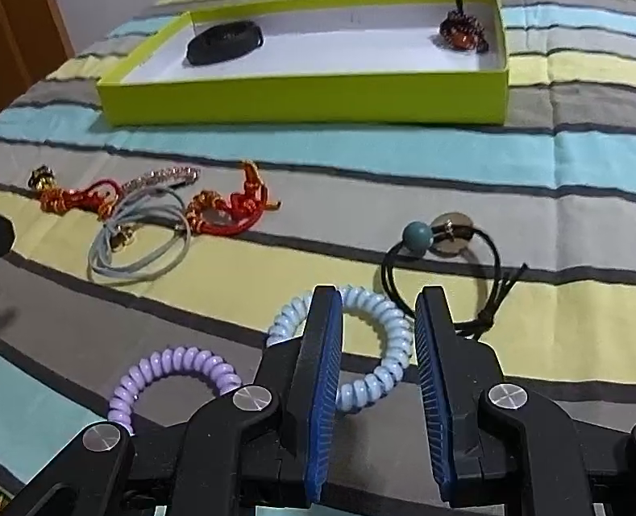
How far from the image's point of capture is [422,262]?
0.204 meters

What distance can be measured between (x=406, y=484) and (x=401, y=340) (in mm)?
52

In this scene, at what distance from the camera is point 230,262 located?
0.735ft

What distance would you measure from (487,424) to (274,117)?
0.250m

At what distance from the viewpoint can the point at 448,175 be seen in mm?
238

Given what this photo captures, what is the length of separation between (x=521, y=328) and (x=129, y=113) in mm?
287

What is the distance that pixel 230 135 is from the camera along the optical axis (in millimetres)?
298

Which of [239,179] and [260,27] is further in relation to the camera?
[260,27]

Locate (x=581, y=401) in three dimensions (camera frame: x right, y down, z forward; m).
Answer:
(0.086, 0.051, 0.145)

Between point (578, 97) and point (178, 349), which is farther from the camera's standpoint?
point (578, 97)

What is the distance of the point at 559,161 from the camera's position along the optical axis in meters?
0.227

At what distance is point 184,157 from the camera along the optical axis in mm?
292

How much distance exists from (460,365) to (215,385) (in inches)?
4.45

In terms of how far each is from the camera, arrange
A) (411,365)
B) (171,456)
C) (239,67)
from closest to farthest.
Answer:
(171,456)
(411,365)
(239,67)

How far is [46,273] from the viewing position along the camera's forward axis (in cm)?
24.0

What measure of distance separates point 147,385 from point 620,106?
28.6 cm

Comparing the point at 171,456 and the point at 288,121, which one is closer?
the point at 171,456

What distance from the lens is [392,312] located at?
0.183m

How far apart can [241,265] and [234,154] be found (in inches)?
3.52

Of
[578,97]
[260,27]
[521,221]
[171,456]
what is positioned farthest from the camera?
[260,27]

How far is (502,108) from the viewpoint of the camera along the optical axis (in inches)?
9.82

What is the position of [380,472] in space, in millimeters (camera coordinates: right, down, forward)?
(18, 69, 146)

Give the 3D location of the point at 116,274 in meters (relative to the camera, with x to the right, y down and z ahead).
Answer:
(-0.098, 0.010, 0.229)
